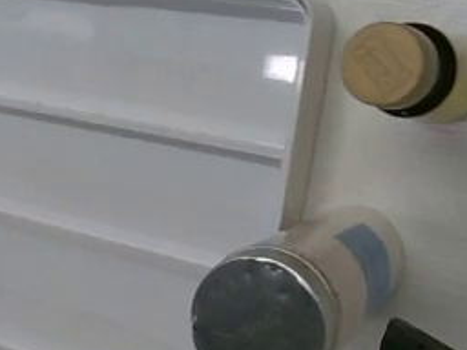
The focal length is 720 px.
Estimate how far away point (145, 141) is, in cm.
44.6
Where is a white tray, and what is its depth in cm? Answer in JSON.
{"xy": [114, 123], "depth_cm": 44.9}
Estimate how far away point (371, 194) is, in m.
0.396
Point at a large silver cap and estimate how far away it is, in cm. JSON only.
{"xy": [263, 305], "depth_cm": 27.2}
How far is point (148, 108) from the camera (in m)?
0.441
